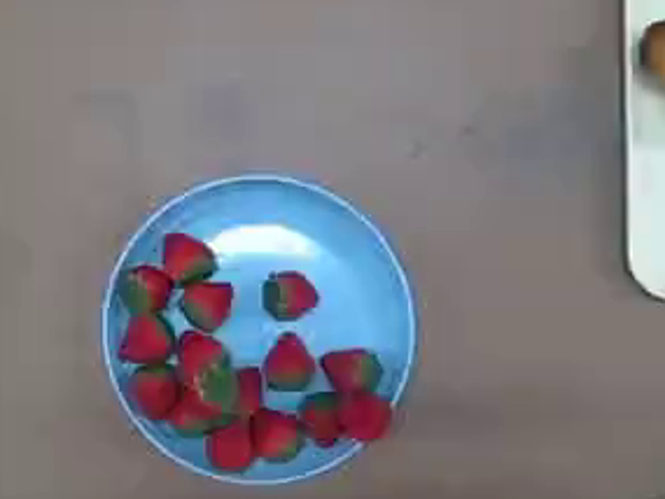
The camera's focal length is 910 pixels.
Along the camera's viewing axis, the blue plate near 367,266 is 58.4cm out.
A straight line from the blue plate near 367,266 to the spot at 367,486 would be 14.9cm long.
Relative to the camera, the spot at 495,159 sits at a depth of 59.7cm.
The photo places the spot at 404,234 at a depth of 59.6cm.
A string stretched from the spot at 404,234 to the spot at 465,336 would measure 7.9cm.
